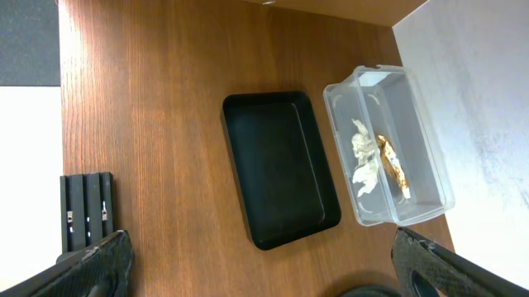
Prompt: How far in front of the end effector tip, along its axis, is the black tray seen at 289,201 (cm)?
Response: 34.1 cm.

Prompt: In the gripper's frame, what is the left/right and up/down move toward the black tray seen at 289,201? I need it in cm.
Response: Right 4.5 cm, then down 24.0 cm.

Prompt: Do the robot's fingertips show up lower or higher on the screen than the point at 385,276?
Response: Higher.

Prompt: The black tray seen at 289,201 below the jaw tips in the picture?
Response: No.

